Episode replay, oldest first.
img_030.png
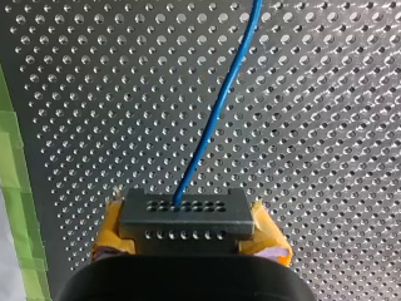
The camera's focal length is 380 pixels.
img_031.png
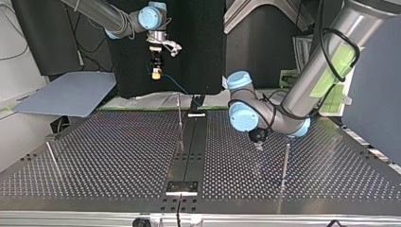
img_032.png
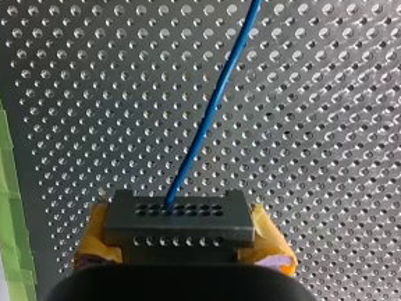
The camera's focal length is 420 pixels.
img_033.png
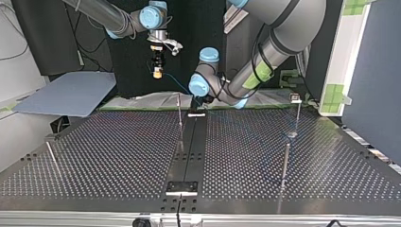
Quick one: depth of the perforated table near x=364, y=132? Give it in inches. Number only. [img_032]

16.7

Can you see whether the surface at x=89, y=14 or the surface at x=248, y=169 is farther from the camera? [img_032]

surface at x=248, y=169

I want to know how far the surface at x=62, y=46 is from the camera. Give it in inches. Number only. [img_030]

15.1

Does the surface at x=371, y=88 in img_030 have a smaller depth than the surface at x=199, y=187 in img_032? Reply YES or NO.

YES

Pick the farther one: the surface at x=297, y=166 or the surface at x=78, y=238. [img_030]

surface at x=78, y=238

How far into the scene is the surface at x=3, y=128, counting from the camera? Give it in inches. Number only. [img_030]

17.1

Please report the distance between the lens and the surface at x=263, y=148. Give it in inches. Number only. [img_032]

17.2

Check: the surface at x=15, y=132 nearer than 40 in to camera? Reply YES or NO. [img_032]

YES

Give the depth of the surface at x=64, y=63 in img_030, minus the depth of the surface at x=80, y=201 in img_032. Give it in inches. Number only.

-3.7

